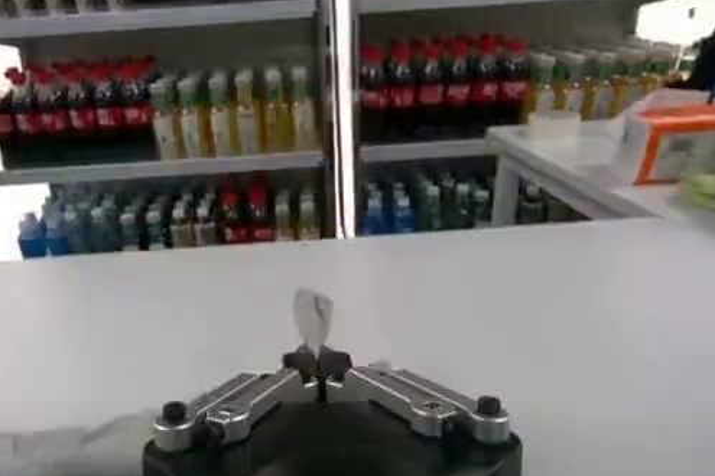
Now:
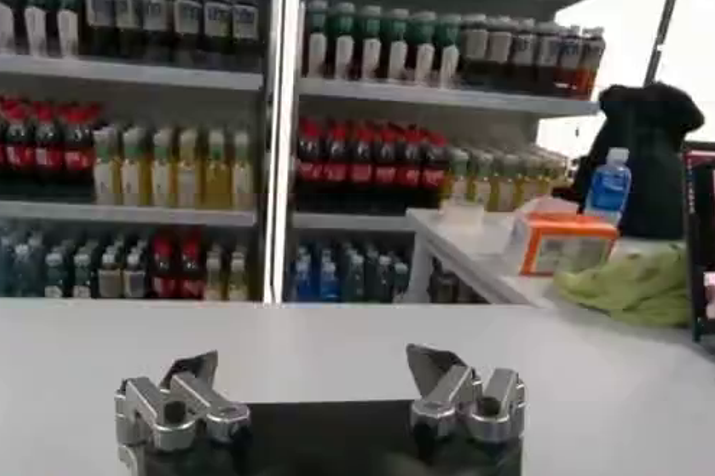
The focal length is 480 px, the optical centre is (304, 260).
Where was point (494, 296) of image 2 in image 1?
[601, 211]
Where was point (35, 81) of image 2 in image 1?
[87, 42]
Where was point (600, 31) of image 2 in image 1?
out of view
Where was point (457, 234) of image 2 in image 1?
[550, 149]
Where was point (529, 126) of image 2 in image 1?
[626, 16]
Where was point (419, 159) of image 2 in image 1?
[496, 71]
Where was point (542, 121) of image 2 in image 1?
[643, 8]
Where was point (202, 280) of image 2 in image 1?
[272, 226]
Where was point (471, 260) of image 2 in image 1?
[573, 175]
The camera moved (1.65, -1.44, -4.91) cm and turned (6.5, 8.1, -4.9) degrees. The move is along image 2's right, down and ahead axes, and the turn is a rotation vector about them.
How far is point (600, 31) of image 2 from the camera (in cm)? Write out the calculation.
Same point in image 1: out of view, so can't triangulate
Depth by eye ≈ 133.2 cm
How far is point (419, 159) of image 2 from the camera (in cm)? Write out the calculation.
Same point in image 1: (496, 71)
Lens distortion: small
With the camera's turn undone = (496, 71) rotated by (-6.5, -8.1, 4.9) degrees = (428, 151)
Disparity in x = 428 − 419 = 9 px, too small to triangulate
Depth by eye ≈ 135.2 cm
